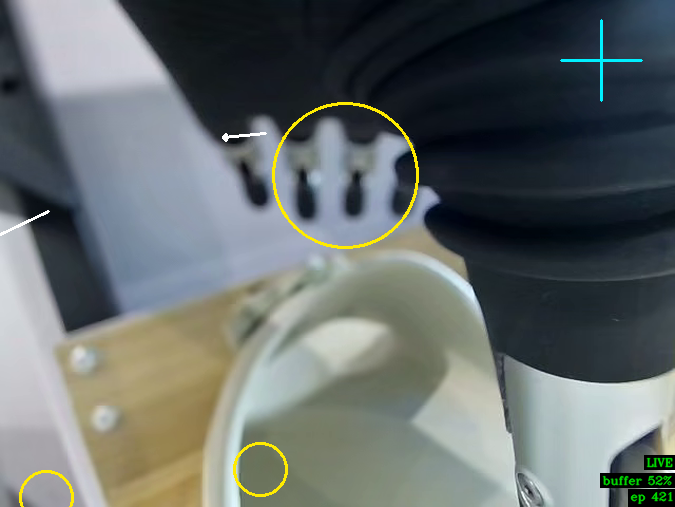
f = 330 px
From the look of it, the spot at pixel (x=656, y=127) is 0.049 m from the camera.
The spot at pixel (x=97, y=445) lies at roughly 0.148 m from the camera.
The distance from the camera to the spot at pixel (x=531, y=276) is 0.064 m.
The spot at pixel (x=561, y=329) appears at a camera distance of 0.071 m.
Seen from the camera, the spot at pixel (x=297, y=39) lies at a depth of 0.065 m.
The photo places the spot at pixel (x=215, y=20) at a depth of 0.063 m.
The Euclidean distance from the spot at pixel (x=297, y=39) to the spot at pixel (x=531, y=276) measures 0.064 m.
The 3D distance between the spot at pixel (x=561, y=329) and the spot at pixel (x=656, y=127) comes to 0.041 m.
